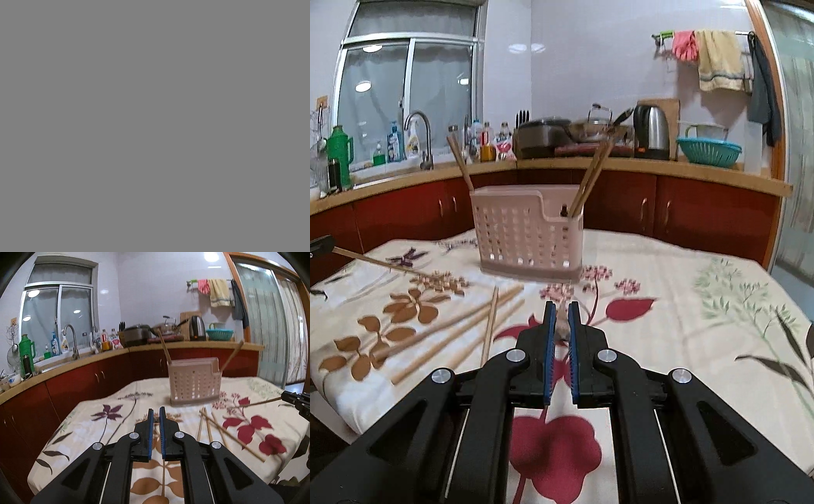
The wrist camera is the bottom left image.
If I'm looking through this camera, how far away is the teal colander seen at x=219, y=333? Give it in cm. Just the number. 89.0
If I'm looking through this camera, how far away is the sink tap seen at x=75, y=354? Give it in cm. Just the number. 97.0
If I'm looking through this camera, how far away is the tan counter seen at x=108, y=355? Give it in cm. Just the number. 86.4
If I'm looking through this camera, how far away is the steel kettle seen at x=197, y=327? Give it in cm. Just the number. 85.6
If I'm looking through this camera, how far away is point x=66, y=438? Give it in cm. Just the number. 26.1
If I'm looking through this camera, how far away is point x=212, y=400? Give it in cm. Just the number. 38.8
